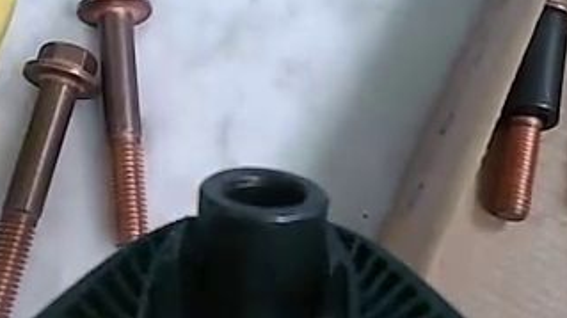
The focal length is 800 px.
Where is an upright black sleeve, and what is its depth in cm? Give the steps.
Position in the image: (260, 317)
Opposite edges: (182, 299), (324, 303)
Span in the image = √((324 - 182)² + (303 - 299)²) = 142 px
Real span ≈ 2.2 cm
Distance from the camera = focal length · real span / span in the image = 800 · 2.2 / 142 = 12.4 cm
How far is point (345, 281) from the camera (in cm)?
11.5
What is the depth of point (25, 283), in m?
0.202
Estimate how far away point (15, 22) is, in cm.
22.7
